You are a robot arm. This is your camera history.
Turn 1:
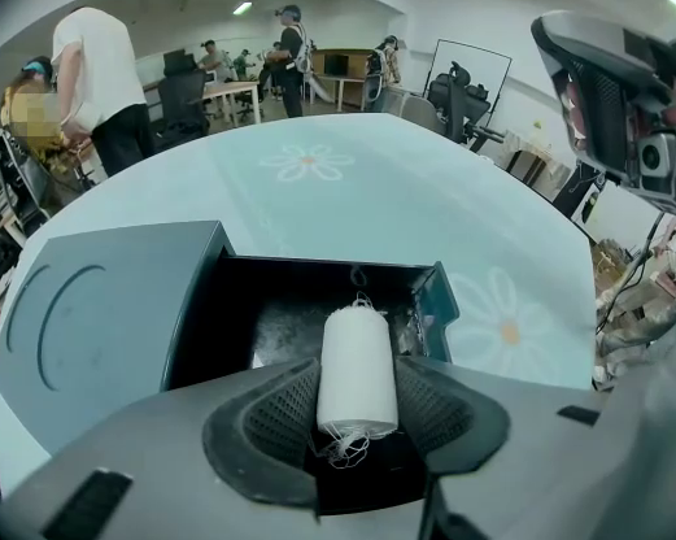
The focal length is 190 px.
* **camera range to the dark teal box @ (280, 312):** 15.0 cm.
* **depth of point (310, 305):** 15.5 cm.
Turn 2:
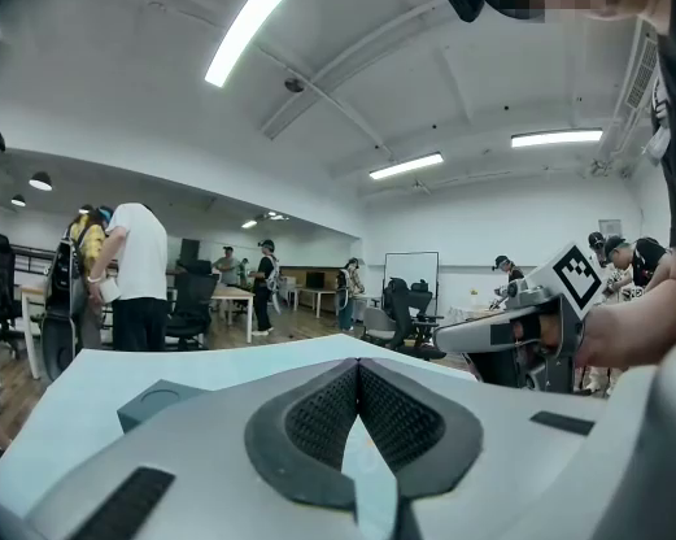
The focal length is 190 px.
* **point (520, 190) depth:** 258.0 cm.
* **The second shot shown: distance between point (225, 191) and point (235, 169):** 39.2 cm.
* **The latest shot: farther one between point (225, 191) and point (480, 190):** Point (480, 190).
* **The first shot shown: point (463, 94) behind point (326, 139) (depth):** 66.6 cm.
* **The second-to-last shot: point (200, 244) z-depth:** 10.5 cm.
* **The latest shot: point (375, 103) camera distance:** 218.2 cm.
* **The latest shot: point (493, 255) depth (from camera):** 294.2 cm.
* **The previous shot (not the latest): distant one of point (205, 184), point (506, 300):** Point (205, 184).
